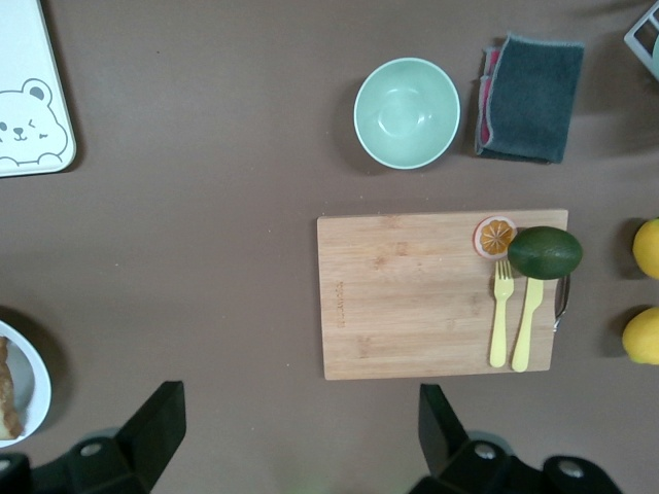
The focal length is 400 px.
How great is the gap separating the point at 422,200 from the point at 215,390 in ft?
1.343

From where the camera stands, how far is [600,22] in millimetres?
473

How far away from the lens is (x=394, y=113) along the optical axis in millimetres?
486

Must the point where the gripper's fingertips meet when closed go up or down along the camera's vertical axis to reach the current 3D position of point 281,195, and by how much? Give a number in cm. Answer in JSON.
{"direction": "up", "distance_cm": 13.0}

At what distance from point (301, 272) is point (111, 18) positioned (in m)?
0.386

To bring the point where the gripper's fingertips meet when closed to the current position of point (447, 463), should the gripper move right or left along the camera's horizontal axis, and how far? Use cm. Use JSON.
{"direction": "right", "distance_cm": 4.2}

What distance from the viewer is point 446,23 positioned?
0.473 meters

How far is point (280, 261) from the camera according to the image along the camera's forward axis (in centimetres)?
54.5

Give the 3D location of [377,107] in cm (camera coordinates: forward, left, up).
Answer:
(48.0, -5.5, 17.0)

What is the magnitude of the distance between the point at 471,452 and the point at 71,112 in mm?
579

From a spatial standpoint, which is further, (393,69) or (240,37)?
(240,37)

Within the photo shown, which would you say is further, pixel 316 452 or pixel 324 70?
pixel 316 452

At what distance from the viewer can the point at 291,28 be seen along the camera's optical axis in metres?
0.473

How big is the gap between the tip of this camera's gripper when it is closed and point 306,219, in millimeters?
380

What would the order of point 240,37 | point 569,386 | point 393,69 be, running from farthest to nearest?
point 569,386
point 240,37
point 393,69

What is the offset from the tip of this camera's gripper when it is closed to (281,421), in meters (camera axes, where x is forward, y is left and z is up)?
(0.445, 0.066, -0.205)

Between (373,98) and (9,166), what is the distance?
0.468 m

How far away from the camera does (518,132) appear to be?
0.476 m

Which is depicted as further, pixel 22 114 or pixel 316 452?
pixel 316 452

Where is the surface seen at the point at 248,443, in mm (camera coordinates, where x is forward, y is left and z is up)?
(618, 130, -304)

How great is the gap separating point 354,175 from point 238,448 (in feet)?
1.497

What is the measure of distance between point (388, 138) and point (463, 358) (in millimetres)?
326

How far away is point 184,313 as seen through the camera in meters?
0.563

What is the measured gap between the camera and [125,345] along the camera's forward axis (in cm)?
57.5

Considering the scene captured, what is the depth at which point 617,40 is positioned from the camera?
0.478 metres

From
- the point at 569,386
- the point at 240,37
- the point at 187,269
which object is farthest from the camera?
the point at 569,386

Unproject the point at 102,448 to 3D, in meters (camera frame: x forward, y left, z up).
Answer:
(0.107, 0.062, -0.054)
